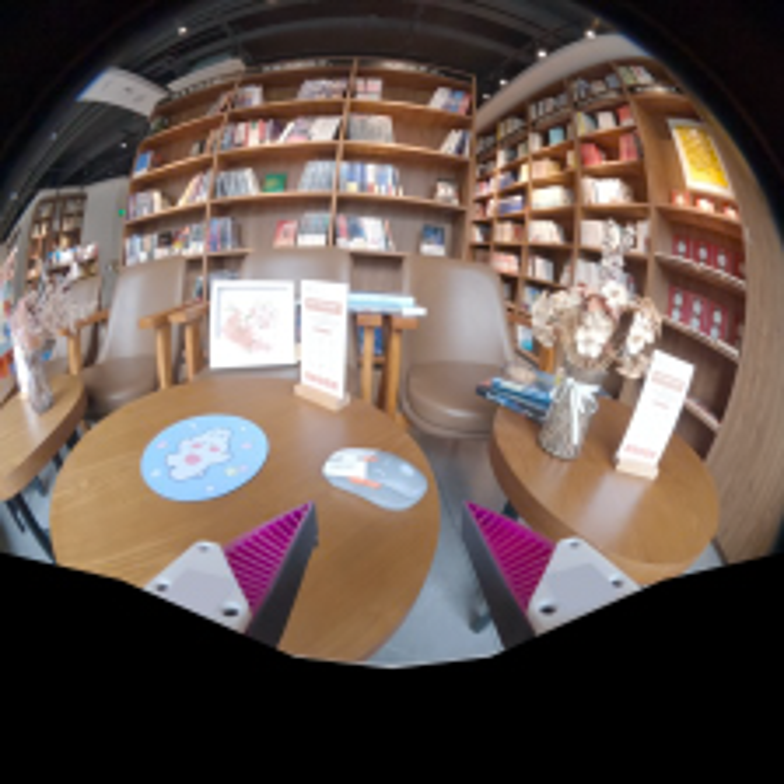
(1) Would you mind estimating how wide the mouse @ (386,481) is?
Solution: 5.8 cm or so.
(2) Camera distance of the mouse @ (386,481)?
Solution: About 33.3 cm.
